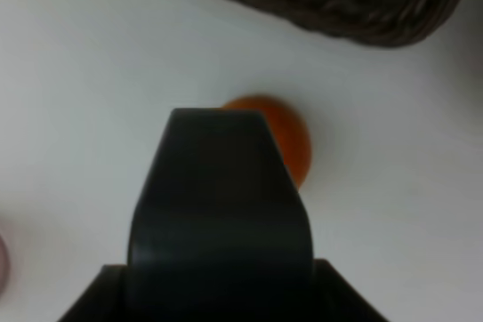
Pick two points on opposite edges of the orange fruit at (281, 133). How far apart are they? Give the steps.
Real span ≈ 6.0 cm
Endpoints: (247, 96), (310, 164)
Span in the image = √((310 - 247)² + (164 - 96)²) = 93 px
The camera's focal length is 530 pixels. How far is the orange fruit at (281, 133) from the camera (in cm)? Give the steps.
Distance = focal length × real span / span in the image = 530 × 6.0 / 93 = 34.2 cm
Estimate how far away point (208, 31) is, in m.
0.361
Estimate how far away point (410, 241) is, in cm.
34.2
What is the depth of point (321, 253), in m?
0.348
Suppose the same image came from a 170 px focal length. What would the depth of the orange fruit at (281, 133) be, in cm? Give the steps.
Distance = focal length × real span / span in the image = 170 × 6.0 / 93 = 11.0 cm
